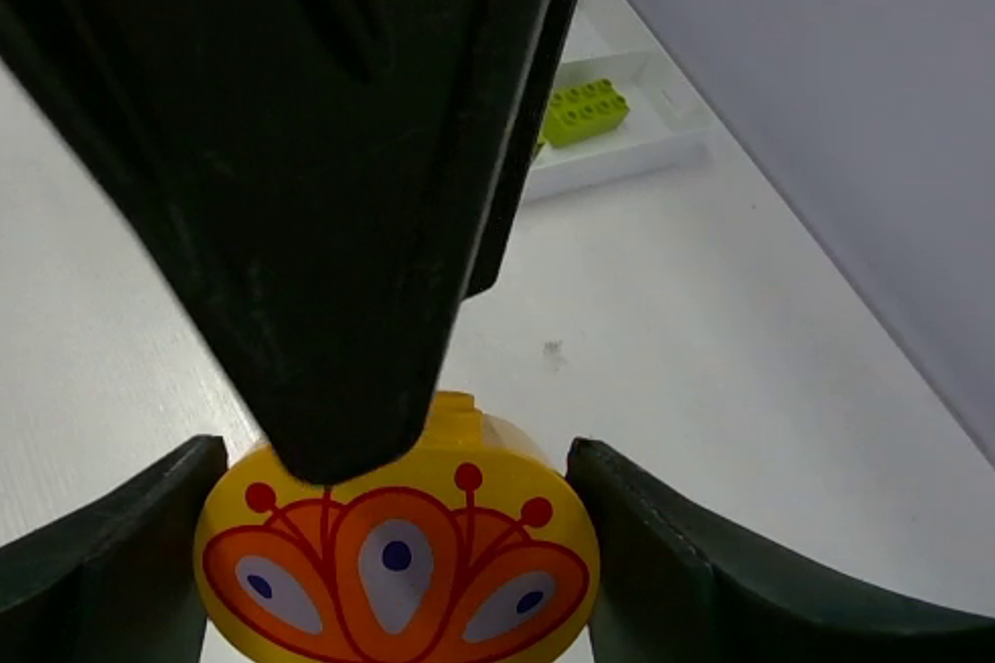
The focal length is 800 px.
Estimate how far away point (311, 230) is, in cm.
6.3
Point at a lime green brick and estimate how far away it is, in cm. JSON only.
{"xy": [584, 112], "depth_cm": 52.9}
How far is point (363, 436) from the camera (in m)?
0.069
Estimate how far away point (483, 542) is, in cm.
12.0
